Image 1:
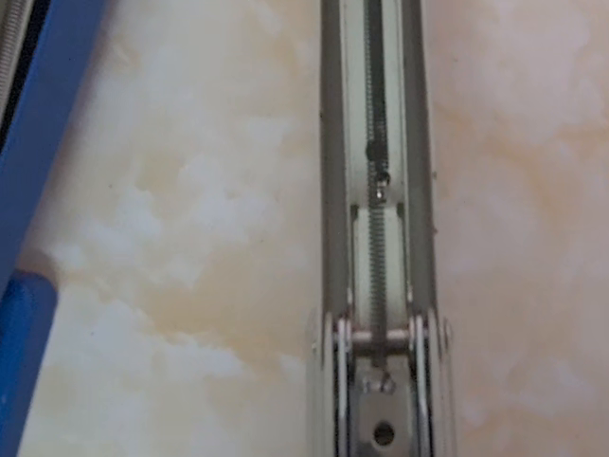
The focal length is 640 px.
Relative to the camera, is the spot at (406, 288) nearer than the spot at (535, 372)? yep
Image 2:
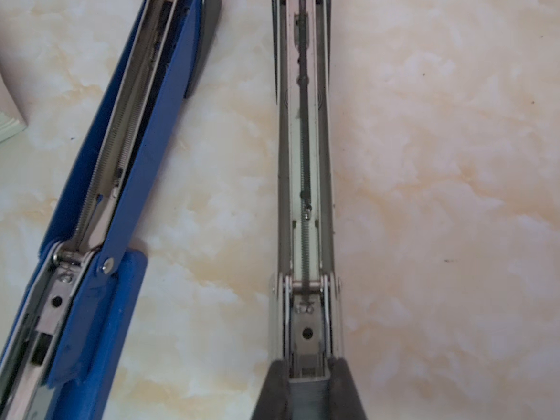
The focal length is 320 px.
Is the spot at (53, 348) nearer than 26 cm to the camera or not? yep
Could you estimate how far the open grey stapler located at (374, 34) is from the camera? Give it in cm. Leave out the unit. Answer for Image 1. 12.5
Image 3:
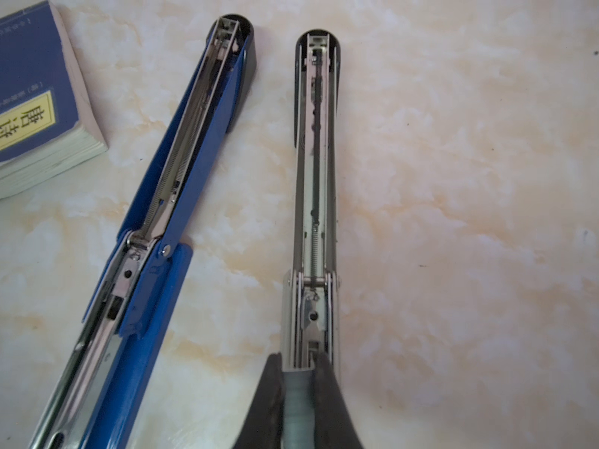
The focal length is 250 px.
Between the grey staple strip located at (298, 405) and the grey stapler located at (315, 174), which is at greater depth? grey stapler
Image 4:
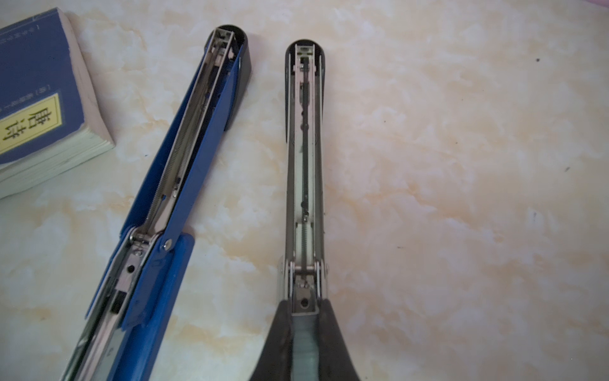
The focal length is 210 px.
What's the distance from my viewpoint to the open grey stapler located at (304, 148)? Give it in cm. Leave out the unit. 13.2
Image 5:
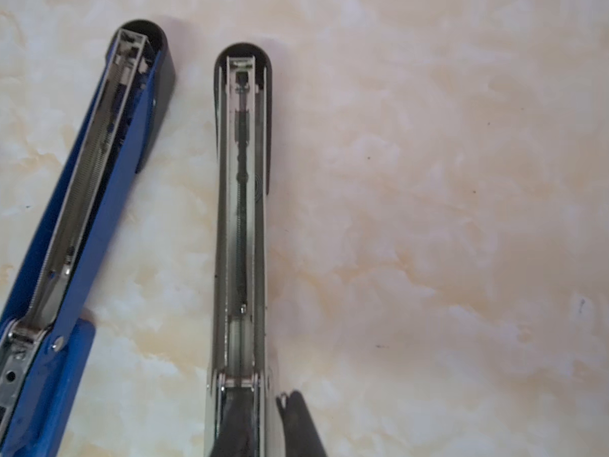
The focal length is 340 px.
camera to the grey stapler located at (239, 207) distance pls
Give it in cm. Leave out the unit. 14.9
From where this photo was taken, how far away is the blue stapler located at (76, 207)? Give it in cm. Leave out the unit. 13.9
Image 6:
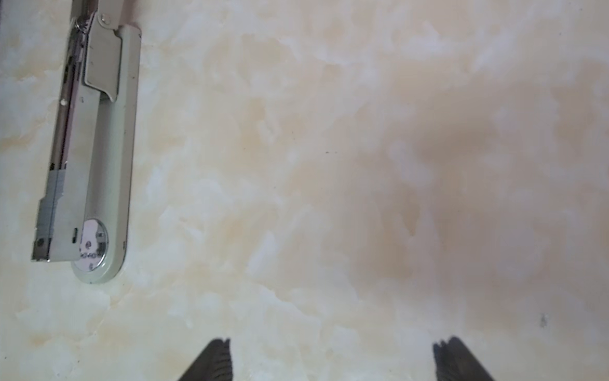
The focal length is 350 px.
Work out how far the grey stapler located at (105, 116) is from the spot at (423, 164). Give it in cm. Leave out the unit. 20.5
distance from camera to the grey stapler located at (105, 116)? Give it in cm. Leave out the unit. 23.7
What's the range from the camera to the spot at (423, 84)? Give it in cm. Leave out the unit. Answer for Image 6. 16.5
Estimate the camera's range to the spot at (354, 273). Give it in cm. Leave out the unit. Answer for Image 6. 17.1
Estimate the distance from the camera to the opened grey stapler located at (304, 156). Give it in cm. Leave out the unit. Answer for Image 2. 13.0
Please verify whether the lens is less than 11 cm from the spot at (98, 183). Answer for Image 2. nope
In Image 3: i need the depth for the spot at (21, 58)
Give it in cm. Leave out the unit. 16.9
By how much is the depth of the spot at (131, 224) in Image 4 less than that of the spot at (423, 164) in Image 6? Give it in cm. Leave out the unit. 4.4
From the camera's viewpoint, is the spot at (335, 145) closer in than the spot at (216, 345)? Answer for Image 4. nope
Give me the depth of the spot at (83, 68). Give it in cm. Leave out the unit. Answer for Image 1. 14.6
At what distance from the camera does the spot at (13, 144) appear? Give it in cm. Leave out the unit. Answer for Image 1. 13.4
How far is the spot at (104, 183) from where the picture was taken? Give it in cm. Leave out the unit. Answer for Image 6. 23.2
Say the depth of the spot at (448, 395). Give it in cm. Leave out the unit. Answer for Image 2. 13.2
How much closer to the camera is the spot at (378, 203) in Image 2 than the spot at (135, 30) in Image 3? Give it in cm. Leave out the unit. 4.2
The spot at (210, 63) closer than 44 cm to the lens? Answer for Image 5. yep
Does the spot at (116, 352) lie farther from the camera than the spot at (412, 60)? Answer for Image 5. nope
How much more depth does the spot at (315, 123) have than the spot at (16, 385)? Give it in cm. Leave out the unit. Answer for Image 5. 5.9
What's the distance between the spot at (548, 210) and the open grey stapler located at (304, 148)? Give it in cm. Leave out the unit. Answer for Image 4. 17.9
